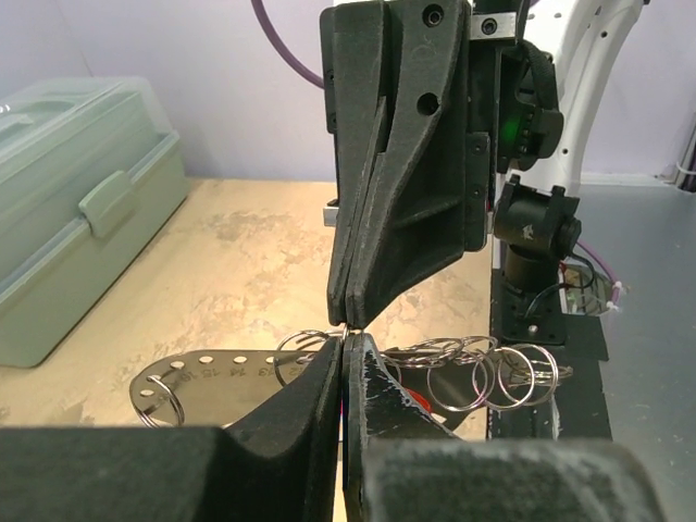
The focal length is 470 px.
The surface at (x=186, y=243) and the surface at (x=419, y=231): which of them is farther from the lens? Answer in a sentence.
Between the surface at (x=186, y=243) and the surface at (x=419, y=231), the object deeper in the scene is the surface at (x=186, y=243).
In three-dimensional space, how far apart are the surface at (x=186, y=243) and the surface at (x=82, y=355)? Answer in cm. Answer in a sentence.
The actual distance between the surface at (x=186, y=243) and the surface at (x=82, y=355) is close to 22.7 centimeters.
If you stretched a string from the surface at (x=626, y=177) straight to the surface at (x=536, y=156), how long would it be? Answer in cm. Answer in a sentence.
Going straight from the surface at (x=626, y=177) to the surface at (x=536, y=156) covers 53.7 centimeters.
If I drew a straight line from the surface at (x=419, y=231) to the surface at (x=203, y=78), how long would it be? Answer in cm. Answer in a sentence.
The direct distance between the surface at (x=419, y=231) and the surface at (x=203, y=78) works out to 77.0 centimeters.
Distance of the surface at (x=536, y=156) from the lens? Answer in cm. Answer in a sentence.
The camera is separated from the surface at (x=536, y=156) by 30.6 centimeters.
